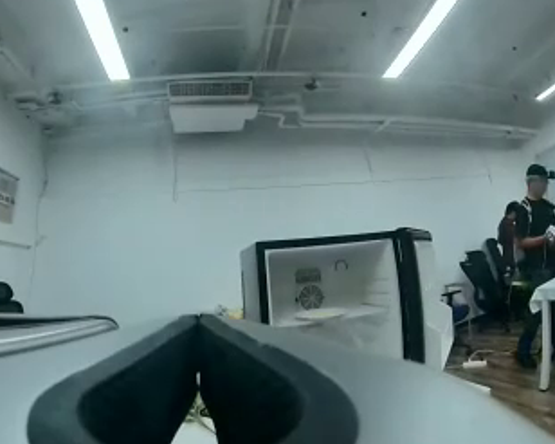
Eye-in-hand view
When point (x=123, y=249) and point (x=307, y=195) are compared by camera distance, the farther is point (x=307, y=195).
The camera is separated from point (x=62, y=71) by 1.88 m.
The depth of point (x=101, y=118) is 2.67 m.
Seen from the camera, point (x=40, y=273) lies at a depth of 2.27 m.
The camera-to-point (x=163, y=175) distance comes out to 2.82 m.
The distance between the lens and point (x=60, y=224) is 2.42 m.
